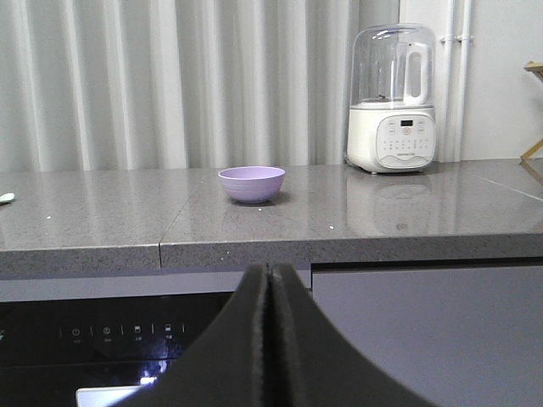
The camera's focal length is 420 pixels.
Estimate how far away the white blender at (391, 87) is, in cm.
102.1
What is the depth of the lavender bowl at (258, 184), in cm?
79.1
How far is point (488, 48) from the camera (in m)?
1.186
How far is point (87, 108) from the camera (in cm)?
119.7
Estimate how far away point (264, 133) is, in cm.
122.2
